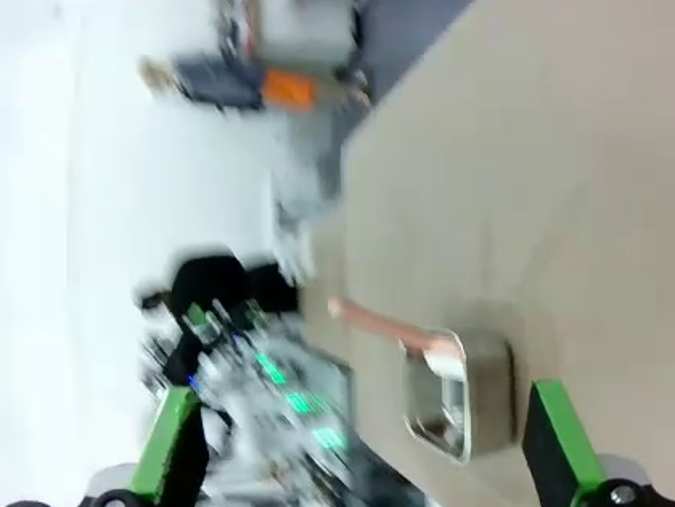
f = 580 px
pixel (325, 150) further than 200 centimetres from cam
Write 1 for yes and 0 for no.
1
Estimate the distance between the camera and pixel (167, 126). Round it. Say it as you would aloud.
Five hundred four centimetres.
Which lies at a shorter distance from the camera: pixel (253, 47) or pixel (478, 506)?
Pixel (478, 506).
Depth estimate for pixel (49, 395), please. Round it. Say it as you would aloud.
Four hundred forty-six centimetres.
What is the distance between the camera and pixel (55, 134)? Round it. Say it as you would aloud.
Four hundred sixty-five centimetres.
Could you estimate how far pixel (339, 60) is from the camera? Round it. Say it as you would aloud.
Four hundred forty-five centimetres.
